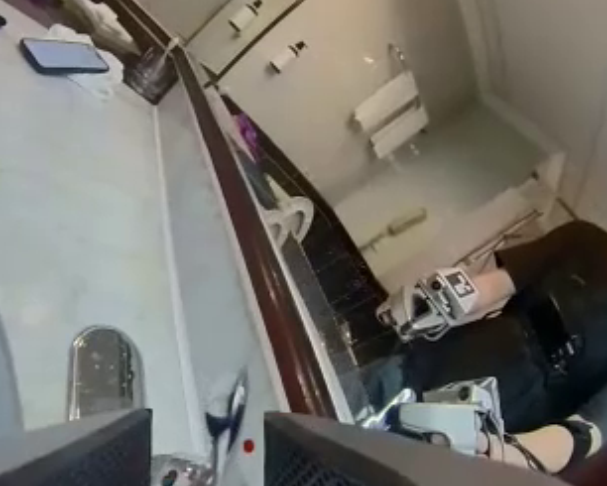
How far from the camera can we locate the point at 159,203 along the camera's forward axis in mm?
407

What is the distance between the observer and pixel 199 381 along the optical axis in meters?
0.252

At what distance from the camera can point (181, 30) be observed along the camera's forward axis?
102.5 cm

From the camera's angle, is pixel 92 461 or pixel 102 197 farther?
pixel 102 197

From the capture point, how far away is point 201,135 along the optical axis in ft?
1.438

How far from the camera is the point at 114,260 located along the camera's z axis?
26.1 cm

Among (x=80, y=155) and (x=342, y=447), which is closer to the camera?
(x=342, y=447)

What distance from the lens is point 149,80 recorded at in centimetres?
63.3

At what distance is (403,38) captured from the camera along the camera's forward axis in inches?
52.54

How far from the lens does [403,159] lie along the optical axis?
1.855 metres

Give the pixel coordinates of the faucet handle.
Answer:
(215, 485)

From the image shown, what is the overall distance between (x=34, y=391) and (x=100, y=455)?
0.476ft

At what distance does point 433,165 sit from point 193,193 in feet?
5.594

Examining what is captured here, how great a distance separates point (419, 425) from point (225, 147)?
39.9cm

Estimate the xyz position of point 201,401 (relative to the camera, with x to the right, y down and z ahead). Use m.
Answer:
(-0.087, 0.146, 0.240)

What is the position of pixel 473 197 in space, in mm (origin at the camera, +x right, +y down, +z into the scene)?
(939, -250, 1644)

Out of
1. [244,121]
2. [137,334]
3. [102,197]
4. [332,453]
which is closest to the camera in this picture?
[332,453]

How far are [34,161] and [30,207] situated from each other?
0.072 meters
